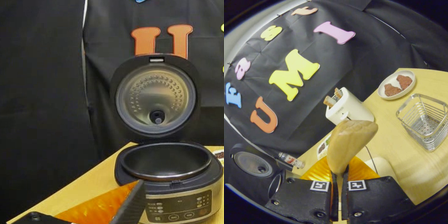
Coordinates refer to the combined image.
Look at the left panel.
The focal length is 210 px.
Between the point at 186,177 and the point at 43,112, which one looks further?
the point at 43,112

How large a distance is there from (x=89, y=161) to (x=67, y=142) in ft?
0.646

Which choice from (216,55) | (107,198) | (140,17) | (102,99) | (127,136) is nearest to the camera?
(107,198)

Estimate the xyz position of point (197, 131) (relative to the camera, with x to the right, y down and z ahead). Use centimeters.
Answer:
(38.7, 10.9, 87.5)

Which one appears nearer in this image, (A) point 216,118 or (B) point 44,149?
(A) point 216,118

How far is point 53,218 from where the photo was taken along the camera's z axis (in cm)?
9.2

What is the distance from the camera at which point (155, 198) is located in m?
0.310

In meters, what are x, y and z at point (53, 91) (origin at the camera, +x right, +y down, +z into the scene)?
(-0.303, -0.105, 1.000)

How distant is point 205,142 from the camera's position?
86.2 cm

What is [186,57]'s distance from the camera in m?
0.861

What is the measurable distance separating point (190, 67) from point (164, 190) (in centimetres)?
29.4

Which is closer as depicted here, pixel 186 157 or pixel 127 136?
pixel 186 157

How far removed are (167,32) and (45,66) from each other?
62.5 centimetres

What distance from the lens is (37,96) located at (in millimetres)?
946

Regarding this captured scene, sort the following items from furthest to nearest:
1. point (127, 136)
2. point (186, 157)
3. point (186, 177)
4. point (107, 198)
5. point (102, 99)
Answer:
point (102, 99), point (127, 136), point (186, 157), point (186, 177), point (107, 198)

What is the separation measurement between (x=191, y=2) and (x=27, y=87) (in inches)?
35.49

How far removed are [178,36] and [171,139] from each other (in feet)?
2.084

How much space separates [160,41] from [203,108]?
42.5 centimetres

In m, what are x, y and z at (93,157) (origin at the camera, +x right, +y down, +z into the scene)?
(-0.123, 0.298, 1.178)

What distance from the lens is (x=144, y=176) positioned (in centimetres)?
34.3

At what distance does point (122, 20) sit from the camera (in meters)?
0.989

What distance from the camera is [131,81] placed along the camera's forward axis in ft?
1.512
